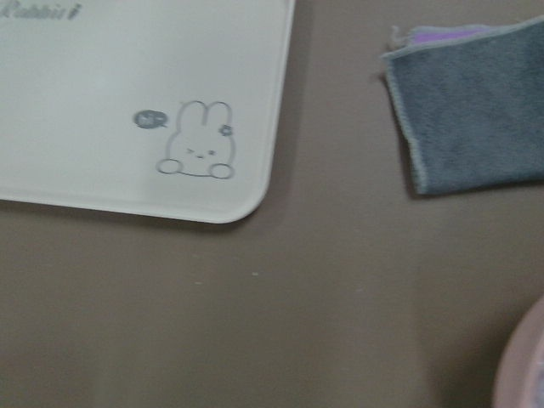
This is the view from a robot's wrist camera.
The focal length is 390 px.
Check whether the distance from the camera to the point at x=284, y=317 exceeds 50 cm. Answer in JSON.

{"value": false}

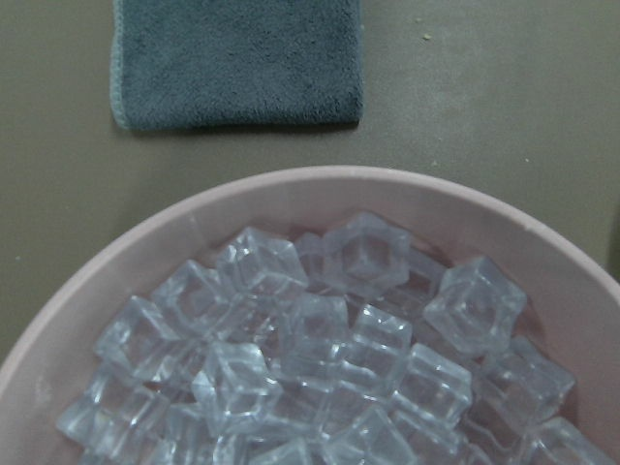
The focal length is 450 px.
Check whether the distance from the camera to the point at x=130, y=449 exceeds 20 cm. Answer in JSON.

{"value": false}

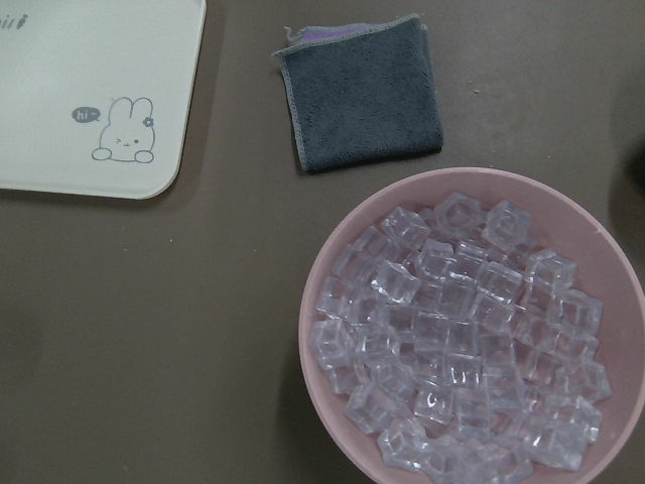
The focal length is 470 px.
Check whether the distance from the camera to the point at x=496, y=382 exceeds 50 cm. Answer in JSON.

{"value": false}

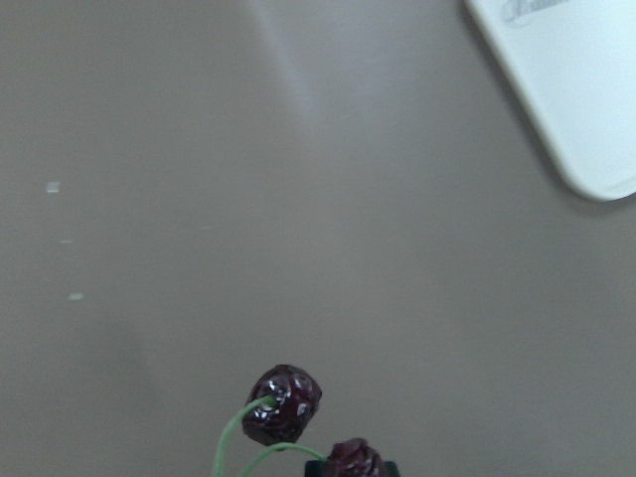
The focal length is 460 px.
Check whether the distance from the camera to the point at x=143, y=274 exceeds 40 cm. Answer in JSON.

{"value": false}

